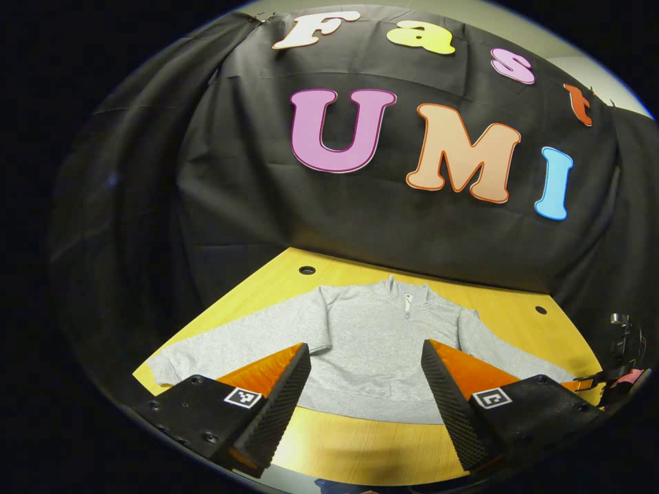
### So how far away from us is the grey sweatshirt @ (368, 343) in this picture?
I'd estimate 40.9 centimeters.

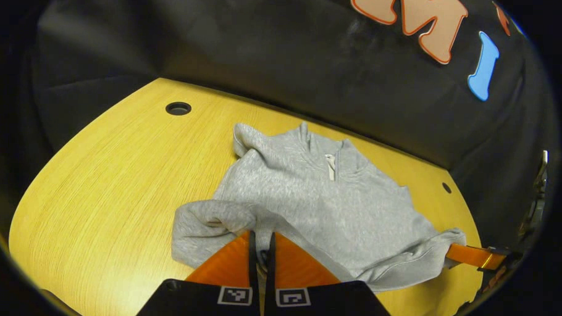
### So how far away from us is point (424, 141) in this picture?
I'd estimate 49.4 centimeters.

